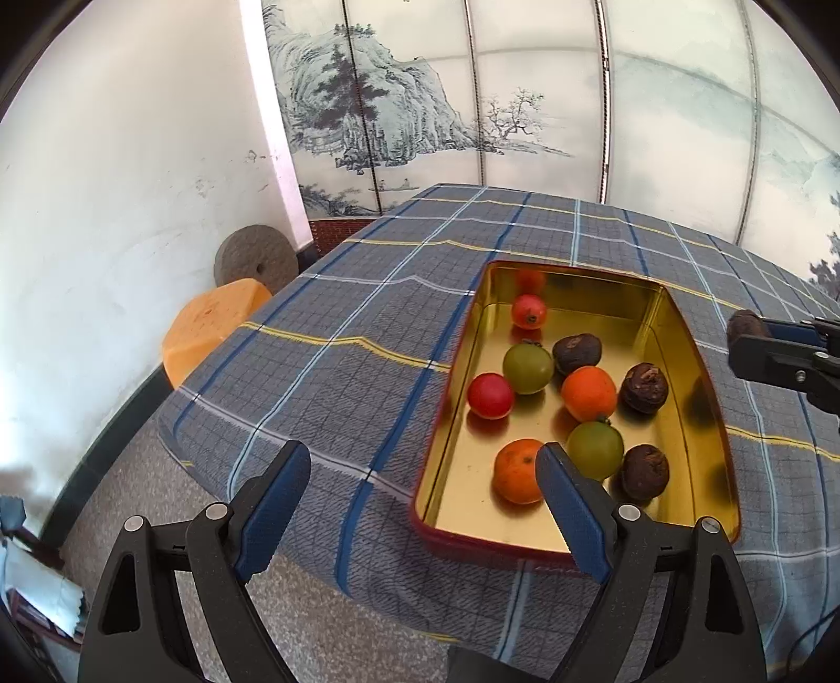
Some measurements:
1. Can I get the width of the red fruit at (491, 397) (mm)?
31 mm
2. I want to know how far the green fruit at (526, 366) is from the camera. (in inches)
8.2 in
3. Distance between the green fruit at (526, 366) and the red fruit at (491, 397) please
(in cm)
3.5 cm
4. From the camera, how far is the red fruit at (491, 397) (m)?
0.197 m
